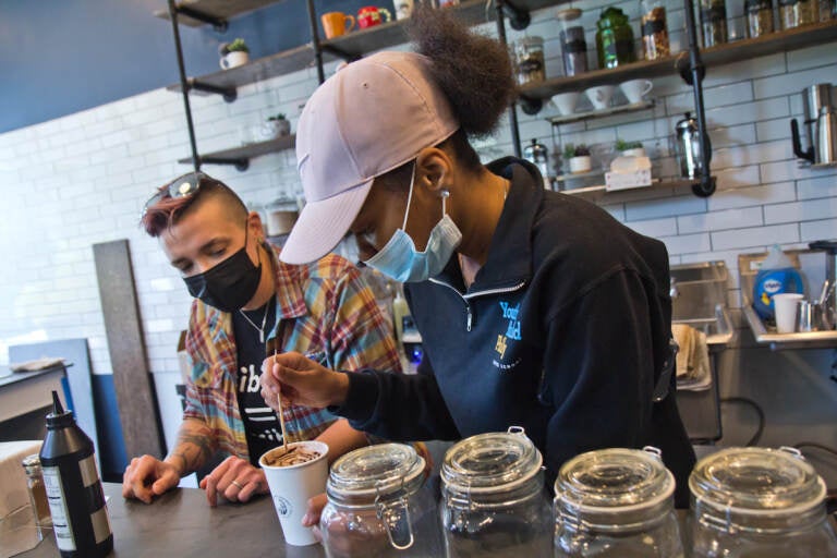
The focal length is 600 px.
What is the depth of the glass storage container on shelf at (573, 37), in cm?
331.4
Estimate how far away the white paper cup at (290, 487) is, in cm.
105.6
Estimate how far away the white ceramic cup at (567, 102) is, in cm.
332.8
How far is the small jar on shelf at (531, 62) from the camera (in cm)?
336.9
